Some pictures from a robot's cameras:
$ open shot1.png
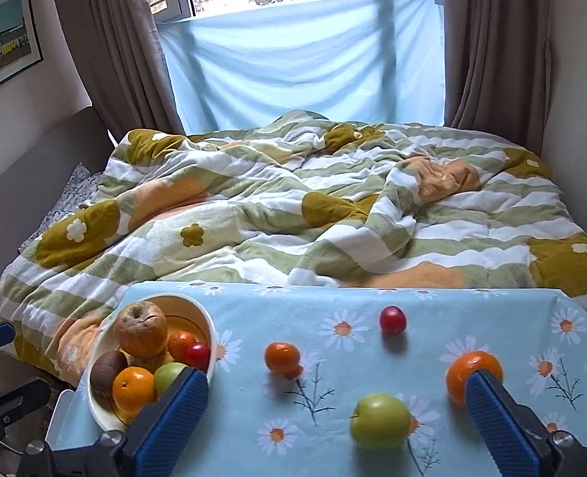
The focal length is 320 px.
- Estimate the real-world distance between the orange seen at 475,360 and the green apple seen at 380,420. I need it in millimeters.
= 108
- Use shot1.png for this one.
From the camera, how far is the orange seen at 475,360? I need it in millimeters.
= 238
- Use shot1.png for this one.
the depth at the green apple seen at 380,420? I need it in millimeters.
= 219
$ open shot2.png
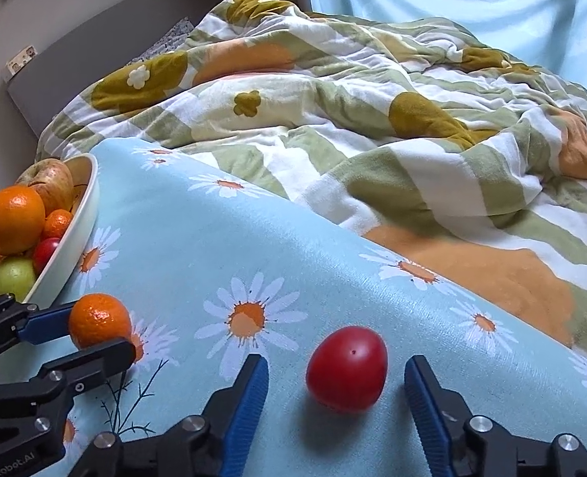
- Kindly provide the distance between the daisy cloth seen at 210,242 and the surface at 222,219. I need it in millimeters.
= 18
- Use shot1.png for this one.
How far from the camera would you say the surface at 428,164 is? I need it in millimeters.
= 849
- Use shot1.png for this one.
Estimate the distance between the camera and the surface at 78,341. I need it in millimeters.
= 664
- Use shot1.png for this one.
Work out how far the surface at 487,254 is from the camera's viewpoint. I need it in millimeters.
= 572
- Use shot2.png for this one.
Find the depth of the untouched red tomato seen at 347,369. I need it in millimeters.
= 102
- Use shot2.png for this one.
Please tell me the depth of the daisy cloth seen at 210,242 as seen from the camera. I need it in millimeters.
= 186
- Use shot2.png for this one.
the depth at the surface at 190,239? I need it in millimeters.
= 193
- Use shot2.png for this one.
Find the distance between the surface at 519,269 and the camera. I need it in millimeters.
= 279
